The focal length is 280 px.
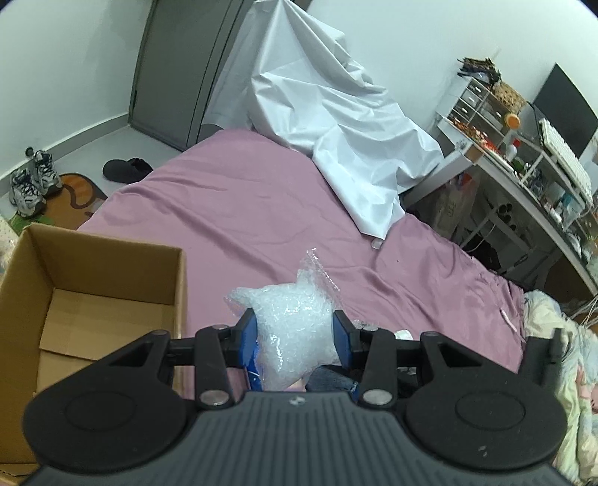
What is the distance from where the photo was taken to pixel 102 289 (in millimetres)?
213

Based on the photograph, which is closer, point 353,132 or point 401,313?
point 401,313

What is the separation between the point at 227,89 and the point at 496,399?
0.786 metres

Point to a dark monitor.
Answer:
(568,108)

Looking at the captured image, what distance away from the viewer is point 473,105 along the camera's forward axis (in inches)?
25.28

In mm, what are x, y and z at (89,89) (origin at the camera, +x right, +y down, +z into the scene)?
(-908, -704, 816)

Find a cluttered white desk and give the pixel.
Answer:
(523, 164)

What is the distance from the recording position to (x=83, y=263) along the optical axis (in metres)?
0.185

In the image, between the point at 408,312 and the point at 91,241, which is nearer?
the point at 91,241

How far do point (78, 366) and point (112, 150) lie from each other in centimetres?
120.8

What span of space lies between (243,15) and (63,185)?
3.128 ft

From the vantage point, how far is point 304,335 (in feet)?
0.469

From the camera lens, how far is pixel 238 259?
12.83 inches

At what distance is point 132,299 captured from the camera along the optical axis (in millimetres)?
231

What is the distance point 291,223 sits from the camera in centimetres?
41.1

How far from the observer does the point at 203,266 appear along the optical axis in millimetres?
300

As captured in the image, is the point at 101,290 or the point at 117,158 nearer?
the point at 101,290

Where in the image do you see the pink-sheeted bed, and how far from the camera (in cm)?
(239, 209), 38.7 cm

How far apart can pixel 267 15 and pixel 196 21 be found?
63.8 centimetres

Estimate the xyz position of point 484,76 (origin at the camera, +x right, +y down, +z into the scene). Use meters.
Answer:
(0.597, -0.551, 0.605)
